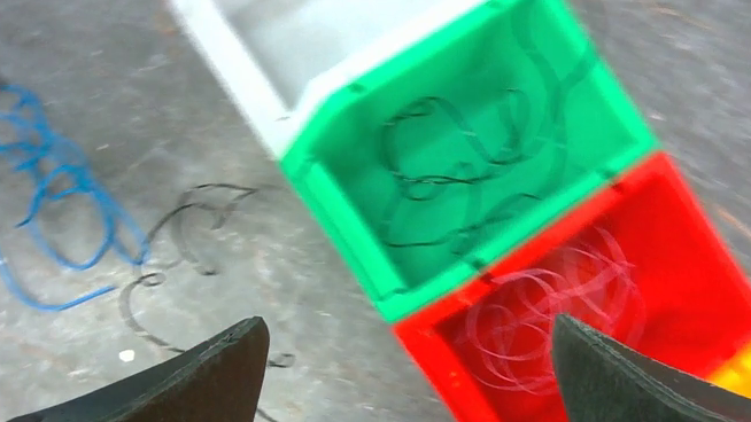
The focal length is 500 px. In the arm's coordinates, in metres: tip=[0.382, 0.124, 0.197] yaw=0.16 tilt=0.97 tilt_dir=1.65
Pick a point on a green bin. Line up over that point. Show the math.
Green bin: at (342, 223)
Spot straight below the gripper: (375, 317)
Offset right in the picture ~ -0.022 m
Offset up in the picture ~ 0.056 m
Picture right, in the arm's axes = (cos(yaw), sin(yaw)) = (cos(0.16), sin(0.16)) = (0.987, 0.159)
Picture up, in the arm's axes = (-sin(yaw), cos(yaw)) = (-0.159, 0.987)
Move = offset right * picture right + offset up * picture up = -0.022 * (0.987, 0.159) + 0.056 * (-0.159, 0.987) = (-0.031, 0.052) m
Target = tip + move = (0.382, 0.124) + (-0.031, 0.052) = (0.351, 0.176) m
Distance to move = sqrt((-0.031)**2 + 0.052**2) = 0.061 m
Already lined up (within 0.02 m)? 0.061 >= 0.02, so no
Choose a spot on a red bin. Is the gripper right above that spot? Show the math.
Red bin: at (444, 360)
Spot straight below the gripper: (375, 317)
Offset right in the picture ~ 0.038 m
Offset up in the picture ~ -0.024 m
Picture right, in the arm's axes = (cos(yaw), sin(yaw)) = (cos(0.16), sin(0.16)) = (0.987, 0.159)
Picture up, in the arm's axes = (-sin(yaw), cos(yaw)) = (-0.159, 0.987)
Move = offset right * picture right + offset up * picture up = 0.038 * (0.987, 0.159) + (-0.024) * (-0.159, 0.987) = (0.041, -0.018) m
Target = tip + move = (0.382, 0.124) + (0.041, -0.018) = (0.423, 0.106) m
Distance to move = sqrt(0.041**2 + (-0.018)**2) = 0.045 m
Lined up (within 0.02 m)? 0.045 >= 0.02, so no
